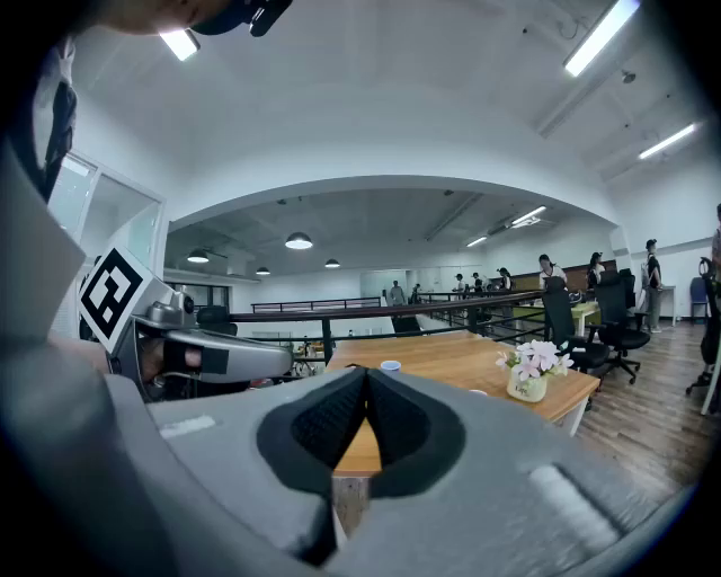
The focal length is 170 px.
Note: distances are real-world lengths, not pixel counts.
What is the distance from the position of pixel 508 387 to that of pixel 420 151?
2.000 m

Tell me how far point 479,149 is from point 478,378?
2366 mm

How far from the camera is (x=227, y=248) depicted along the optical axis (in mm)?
4493

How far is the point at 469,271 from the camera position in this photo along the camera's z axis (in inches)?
202.03

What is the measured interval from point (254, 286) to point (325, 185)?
4952mm

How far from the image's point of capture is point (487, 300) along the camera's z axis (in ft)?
4.529

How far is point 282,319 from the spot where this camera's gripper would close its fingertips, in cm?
146.6

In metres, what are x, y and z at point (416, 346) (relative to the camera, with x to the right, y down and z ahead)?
(0.335, 0.399, 1.018)

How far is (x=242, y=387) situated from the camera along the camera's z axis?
124mm

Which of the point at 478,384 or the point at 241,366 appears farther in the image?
the point at 478,384

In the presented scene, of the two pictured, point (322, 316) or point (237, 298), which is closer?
point (322, 316)

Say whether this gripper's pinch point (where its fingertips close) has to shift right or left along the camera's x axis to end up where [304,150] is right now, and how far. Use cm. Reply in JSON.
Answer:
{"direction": "left", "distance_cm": 59.7}

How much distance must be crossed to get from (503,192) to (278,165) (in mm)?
2517

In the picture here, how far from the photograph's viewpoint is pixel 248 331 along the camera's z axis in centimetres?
550.7

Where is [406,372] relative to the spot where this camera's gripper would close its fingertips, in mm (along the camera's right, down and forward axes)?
(196, 339, 585)

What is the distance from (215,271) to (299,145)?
4990mm

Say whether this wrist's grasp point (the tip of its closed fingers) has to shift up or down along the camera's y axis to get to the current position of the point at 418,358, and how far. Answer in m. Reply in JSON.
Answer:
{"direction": "down", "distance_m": 0.340}

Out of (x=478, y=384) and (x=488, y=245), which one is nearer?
(x=478, y=384)

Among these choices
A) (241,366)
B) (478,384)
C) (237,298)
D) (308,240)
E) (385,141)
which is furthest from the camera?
(237,298)

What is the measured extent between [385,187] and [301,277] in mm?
4235

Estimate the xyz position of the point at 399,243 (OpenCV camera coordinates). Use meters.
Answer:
(1.125, -1.237, 5.182)

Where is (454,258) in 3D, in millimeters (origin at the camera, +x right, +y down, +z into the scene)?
(2978, -815, 5155)

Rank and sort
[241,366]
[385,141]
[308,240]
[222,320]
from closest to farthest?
[241,366] < [222,320] < [385,141] < [308,240]

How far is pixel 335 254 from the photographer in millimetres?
5117

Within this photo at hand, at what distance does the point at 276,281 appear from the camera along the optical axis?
5.115 meters

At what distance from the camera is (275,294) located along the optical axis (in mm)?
5083

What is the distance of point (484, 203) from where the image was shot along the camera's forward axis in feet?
12.473
